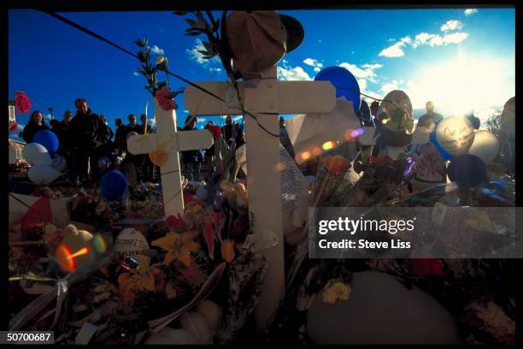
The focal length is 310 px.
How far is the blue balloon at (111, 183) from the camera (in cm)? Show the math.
Endpoints: (113, 169), (113, 201)
Real span: about 31.3 cm
Span in pixels = 201 - 169 = 32 px
Depth = focal length * real span / span in pixels = 310 * 31.3 / 32 = 303.2 cm
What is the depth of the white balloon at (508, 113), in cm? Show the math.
Endpoints: (511, 97), (510, 127)
Real span: about 24.7 cm
Span in pixels = sqrt((511 - 510)^2 + (127 - 97)^2) = 30 px
Depth = focal length * real span / span in pixels = 310 * 24.7 / 30 = 255.2 cm
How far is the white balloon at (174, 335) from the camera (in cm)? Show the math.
Endpoints: (146, 341), (197, 341)
Real span: about 22.3 cm
Span in pixels = 197 - 146 = 51 px
Depth = focal length * real span / span in pixels = 310 * 22.3 / 51 = 135.5 cm
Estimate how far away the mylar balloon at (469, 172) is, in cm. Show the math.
Endpoints: (447, 170), (486, 170)
Real span: about 27.8 cm
Span in pixels = 486 - 447 = 39 px
Depth = focal length * real span / span in pixels = 310 * 27.8 / 39 = 221.0 cm
